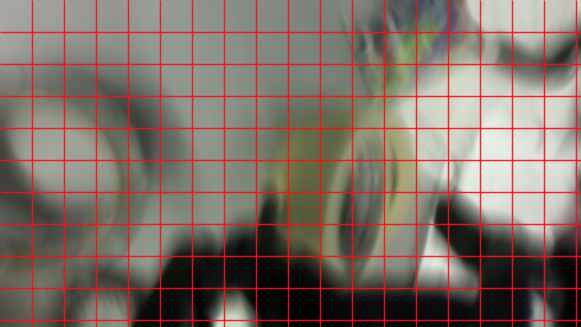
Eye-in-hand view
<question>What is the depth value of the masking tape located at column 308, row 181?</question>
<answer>6.3 inches</answer>
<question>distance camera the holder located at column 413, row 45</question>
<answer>10.1 inches</answer>
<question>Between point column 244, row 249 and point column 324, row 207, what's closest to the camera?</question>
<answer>Point column 244, row 249</answer>
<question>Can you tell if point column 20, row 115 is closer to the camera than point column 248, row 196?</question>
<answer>Yes</answer>
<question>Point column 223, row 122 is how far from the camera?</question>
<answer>9.0 inches</answer>
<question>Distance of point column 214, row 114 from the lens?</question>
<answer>8.9 inches</answer>
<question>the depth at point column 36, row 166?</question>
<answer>7.8 inches</answer>
